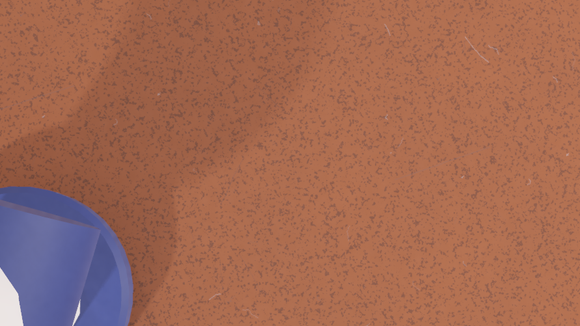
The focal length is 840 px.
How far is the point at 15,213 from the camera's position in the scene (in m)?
0.35

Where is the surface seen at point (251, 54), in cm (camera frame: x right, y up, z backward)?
(-2.6, 7.3, -55.9)

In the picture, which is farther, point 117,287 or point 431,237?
point 431,237

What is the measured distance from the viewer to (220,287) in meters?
0.54

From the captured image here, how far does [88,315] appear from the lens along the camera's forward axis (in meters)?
0.50

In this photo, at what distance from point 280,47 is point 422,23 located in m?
0.10

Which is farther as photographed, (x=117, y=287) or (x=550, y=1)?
(x=550, y=1)

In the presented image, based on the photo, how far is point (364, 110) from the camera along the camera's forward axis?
0.56 metres

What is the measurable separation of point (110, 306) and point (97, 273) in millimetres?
21

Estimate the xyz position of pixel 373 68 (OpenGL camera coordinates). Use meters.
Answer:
(0.056, 0.064, -0.566)

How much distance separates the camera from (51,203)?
50.4 cm

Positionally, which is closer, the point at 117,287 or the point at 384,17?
the point at 117,287

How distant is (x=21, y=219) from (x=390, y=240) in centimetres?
27.3

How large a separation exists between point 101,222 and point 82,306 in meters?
0.05

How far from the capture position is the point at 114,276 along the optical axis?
50.4 cm

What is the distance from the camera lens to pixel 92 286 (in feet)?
1.65

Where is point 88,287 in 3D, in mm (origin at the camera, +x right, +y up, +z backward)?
(-120, -75, -502)

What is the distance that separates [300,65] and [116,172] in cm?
14.0

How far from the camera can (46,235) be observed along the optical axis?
0.36m

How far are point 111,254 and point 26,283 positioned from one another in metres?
0.15

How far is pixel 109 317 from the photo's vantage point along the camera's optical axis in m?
0.50
